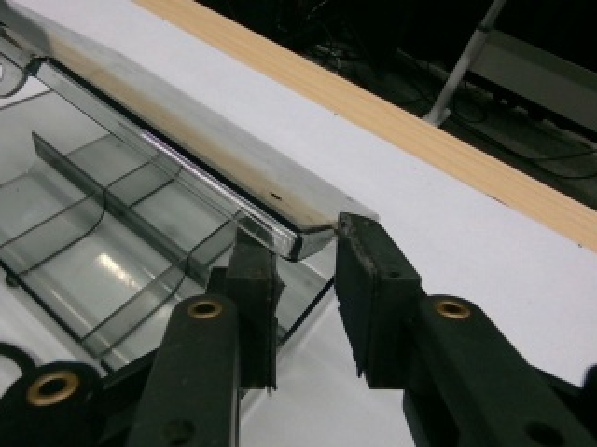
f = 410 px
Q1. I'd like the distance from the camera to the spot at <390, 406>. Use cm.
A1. 18.8

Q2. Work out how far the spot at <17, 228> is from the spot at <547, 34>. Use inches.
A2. 70.2

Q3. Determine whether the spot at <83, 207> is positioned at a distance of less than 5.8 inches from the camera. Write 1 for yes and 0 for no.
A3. 0

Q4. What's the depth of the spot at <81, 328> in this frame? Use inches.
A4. 6.9

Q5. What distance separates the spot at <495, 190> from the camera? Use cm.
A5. 35.9

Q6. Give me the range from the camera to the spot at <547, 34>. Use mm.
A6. 1492

